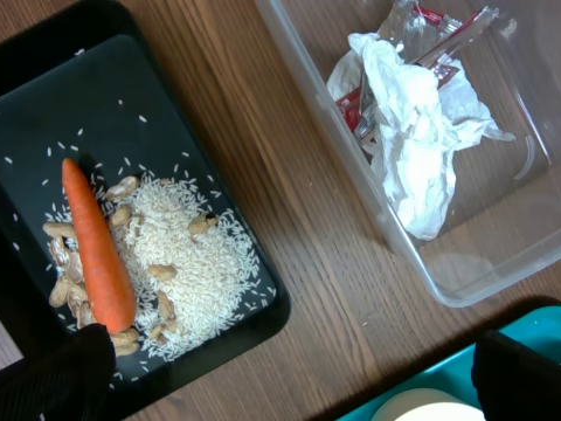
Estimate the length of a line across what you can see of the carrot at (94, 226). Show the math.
True span ≈ 12.5 cm
Edges: (80, 169), (120, 329)
Apparent span = √((120 - 80)² + (329 - 169)²) = 165 px
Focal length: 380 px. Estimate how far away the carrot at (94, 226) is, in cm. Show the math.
Distance = focal length · true span / apparent span = 380 · 12.5 / 165 = 28.8 cm
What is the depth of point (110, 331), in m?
0.285
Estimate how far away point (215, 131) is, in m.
0.304
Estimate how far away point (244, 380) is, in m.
0.320
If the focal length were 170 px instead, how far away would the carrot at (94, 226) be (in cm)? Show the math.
Distance = focal length · true span / apparent span = 170 · 12.5 / 165 = 12.9 cm
